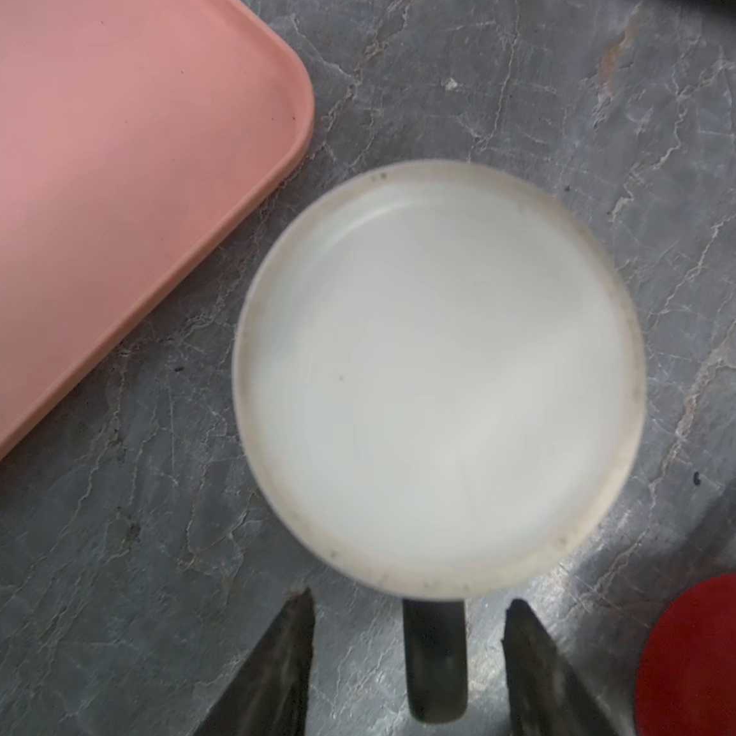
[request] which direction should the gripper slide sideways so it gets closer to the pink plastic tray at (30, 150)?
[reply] left
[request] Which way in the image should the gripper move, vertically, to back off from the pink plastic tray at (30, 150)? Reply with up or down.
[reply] down
